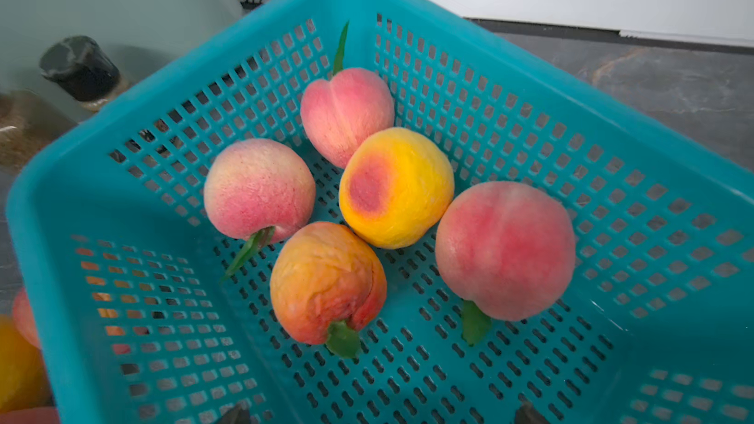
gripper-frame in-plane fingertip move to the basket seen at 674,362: 6.4 in to the right, then 2.3 in down
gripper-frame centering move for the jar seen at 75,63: 8.5 in to the left, then 3.1 in up
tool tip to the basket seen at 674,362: 7.2 in
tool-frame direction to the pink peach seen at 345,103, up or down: up
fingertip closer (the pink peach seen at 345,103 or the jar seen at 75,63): the pink peach
